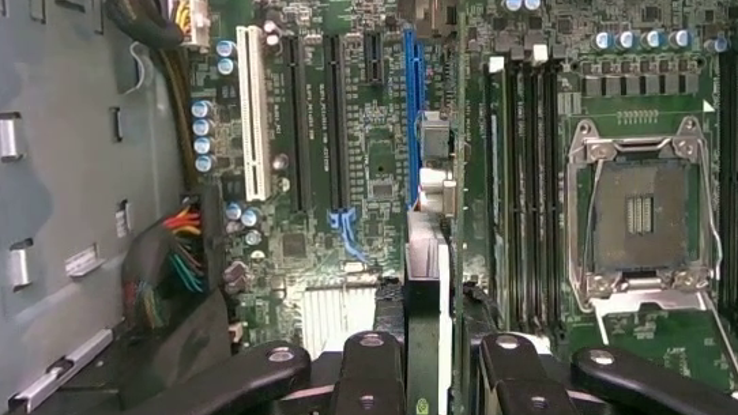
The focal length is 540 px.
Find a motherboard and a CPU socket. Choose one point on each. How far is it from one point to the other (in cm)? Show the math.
Motherboard: pixel (610, 90), depth: about 27.5 cm
CPU socket: pixel (640, 219), depth: about 28.2 cm
Difference across the image: about 7.0 cm
Depth difference = 28.2 - 27.5 = 0.7 cm
Total distance = sqrt(difference across the image^2 + depth difference^2) = sqrt(7.0^2 + 0.7^2) = 7.0 cm
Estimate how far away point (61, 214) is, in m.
0.178
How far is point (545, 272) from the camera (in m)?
0.282
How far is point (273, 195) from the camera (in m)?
0.276
